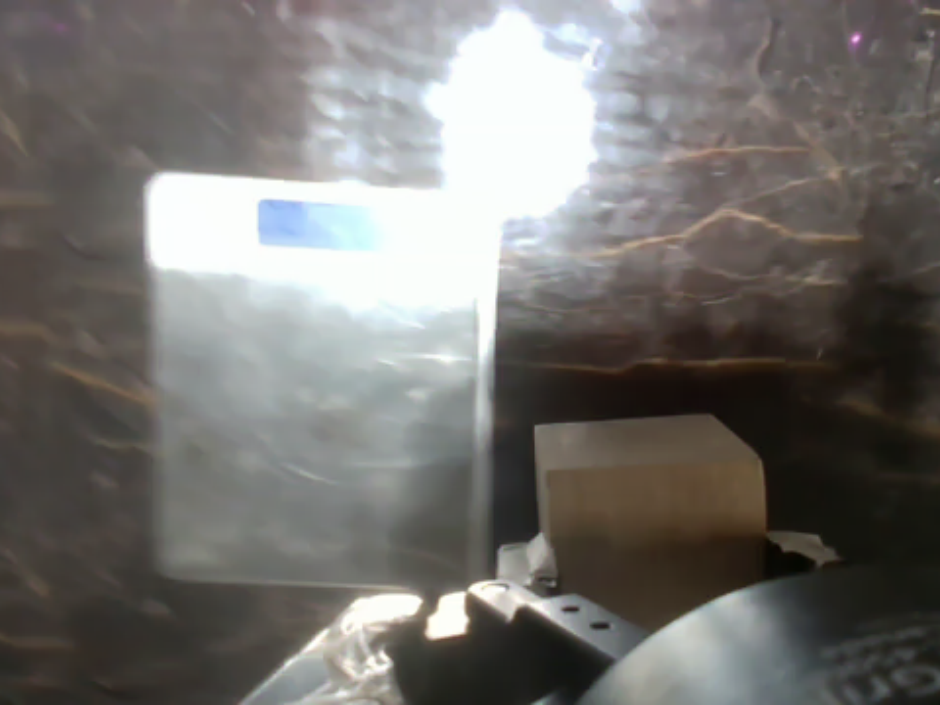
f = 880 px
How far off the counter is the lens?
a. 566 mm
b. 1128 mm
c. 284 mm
c. 284 mm
